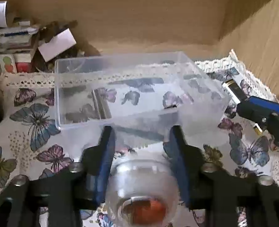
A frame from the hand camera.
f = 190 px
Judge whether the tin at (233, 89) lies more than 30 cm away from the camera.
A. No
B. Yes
A

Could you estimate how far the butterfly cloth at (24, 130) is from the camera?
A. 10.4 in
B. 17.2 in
A

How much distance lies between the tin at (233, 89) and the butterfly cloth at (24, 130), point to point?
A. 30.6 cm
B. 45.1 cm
A

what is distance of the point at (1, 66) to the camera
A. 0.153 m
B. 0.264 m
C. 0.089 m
B

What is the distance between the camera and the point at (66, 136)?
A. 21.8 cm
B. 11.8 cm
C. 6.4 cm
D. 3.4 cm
A

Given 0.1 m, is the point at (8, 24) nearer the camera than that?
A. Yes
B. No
B

